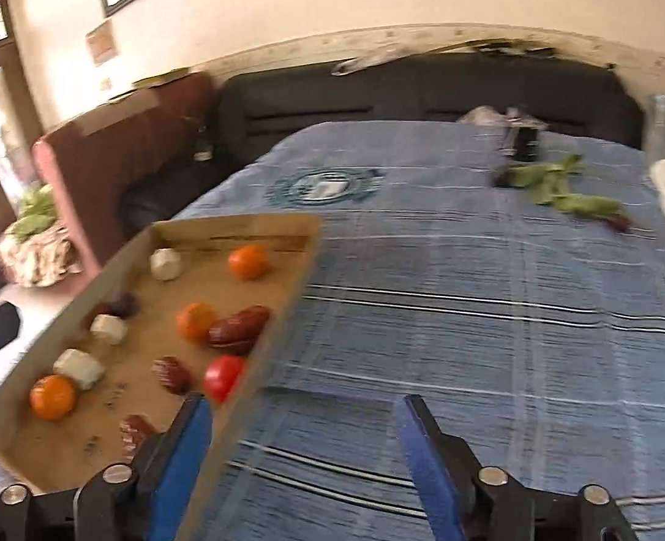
**The point at (479, 424) — depth in metres? Digits only.**
0.19

**Say the depth of the point at (147, 43). In metres, please. Digits only.**
1.80

**distance the point at (479, 424) and the point at (147, 43)
In metres, please. Digits only.**
2.50

**Guess how far the point at (108, 403) is from the lens. In metres, please. Digits only.**
0.22

**Is the point at (29, 136) nearer to the point the photo was taken from than the point at (564, 287)? Write 1 for yes and 0 for no.**
0

**Which is at less depth: the point at (420, 431) or the point at (573, 453)?**
point at (420, 431)

**The point at (573, 453) from the point at (564, 287), distance in metres? Digits only.**
0.15

